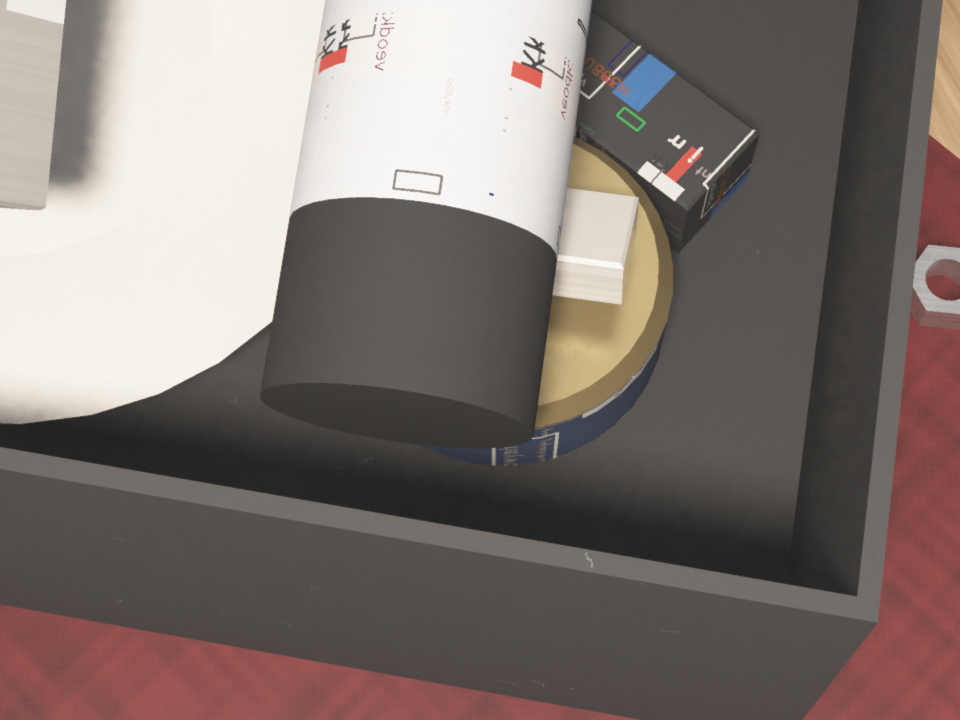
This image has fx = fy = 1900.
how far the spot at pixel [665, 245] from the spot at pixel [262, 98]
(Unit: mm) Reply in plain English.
The 3D distance between the spot at pixel [665, 245] and the spot at pixel [262, 98] comes to 111 millimeters.
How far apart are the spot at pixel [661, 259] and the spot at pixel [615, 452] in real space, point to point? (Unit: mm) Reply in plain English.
The distance separating the spot at pixel [661, 259] and the spot at pixel [615, 452] is roughly 53 millimeters.
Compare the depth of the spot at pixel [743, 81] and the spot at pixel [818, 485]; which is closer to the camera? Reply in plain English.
Of the spot at pixel [743, 81] and the spot at pixel [818, 485], the one in front from the camera's view is the spot at pixel [818, 485].
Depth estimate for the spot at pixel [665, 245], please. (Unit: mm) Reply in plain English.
The spot at pixel [665, 245] has a depth from the camera of 477 millimeters.
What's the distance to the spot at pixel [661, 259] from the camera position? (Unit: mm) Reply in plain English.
The spot at pixel [661, 259] appears at a camera distance of 473 millimeters.
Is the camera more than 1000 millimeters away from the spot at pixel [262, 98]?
No.
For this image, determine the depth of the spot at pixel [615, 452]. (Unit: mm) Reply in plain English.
Measured from the camera, the spot at pixel [615, 452] is 490 millimeters away.
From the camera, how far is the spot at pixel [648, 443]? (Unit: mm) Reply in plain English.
The range from the camera to the spot at pixel [648, 443] is 491 millimeters.
